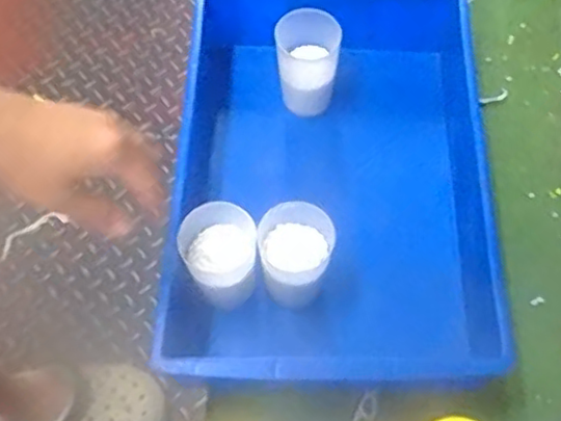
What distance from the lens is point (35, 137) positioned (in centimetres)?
39.5

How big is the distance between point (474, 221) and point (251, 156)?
0.240 metres

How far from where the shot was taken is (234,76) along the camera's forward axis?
73.6 cm

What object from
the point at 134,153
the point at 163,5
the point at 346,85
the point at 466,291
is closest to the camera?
the point at 134,153

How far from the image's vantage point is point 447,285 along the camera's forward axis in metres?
0.585

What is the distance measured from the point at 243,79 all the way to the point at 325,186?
150 millimetres

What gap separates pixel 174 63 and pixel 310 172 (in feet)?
2.236

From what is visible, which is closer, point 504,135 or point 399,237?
point 399,237

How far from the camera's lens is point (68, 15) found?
1373mm

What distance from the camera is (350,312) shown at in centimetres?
60.6

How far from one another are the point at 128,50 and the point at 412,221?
0.833m

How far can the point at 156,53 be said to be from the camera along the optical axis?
1.299m

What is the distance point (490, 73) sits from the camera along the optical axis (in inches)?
29.62

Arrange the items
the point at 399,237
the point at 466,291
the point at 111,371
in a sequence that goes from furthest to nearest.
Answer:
the point at 111,371 > the point at 399,237 > the point at 466,291

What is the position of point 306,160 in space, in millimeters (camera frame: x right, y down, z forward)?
(28, -52, 705)

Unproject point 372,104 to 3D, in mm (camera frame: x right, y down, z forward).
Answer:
(96, -111, 707)

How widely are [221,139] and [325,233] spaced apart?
0.635 feet

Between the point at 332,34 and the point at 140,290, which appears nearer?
the point at 332,34

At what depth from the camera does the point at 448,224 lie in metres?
0.635

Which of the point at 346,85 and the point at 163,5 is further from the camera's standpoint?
the point at 163,5

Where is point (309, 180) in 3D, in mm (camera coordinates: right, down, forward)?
(29, -31, 696)

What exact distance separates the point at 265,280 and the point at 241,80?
0.231 metres

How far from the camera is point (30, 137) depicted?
39.4 cm
